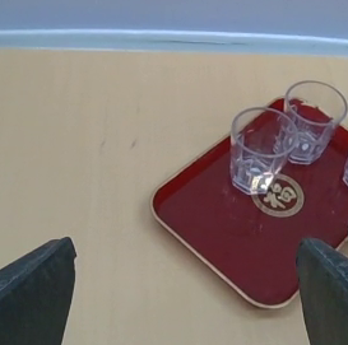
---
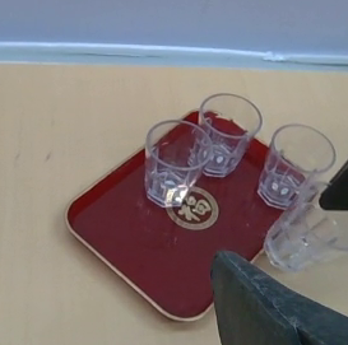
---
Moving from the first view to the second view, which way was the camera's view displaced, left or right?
right
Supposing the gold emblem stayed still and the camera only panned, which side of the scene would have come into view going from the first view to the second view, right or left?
right
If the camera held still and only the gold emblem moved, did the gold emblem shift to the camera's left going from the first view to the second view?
yes
